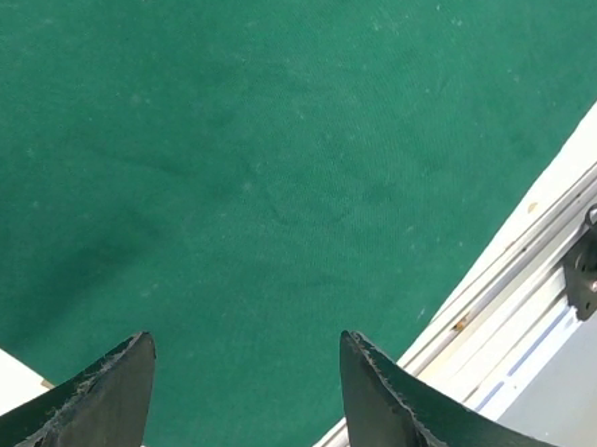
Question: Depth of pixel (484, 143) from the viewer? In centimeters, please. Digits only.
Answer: 31.5

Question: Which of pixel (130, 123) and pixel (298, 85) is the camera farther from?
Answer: pixel (298, 85)

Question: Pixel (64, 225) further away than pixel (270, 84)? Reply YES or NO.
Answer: NO

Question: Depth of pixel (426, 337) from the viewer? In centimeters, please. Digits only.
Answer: 32.9

